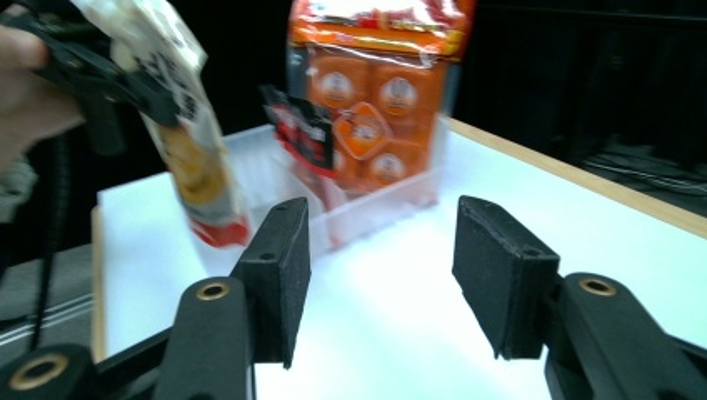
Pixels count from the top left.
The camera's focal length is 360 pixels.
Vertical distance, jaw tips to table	17.4 cm
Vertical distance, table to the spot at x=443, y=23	18.4 cm
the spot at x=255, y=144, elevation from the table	7.7 cm
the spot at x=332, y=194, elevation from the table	6.1 cm
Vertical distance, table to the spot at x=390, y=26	18.4 cm
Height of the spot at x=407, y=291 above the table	0.0 cm
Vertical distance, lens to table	24.4 cm
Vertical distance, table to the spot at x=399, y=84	13.2 cm
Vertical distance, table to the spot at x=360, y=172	4.2 cm
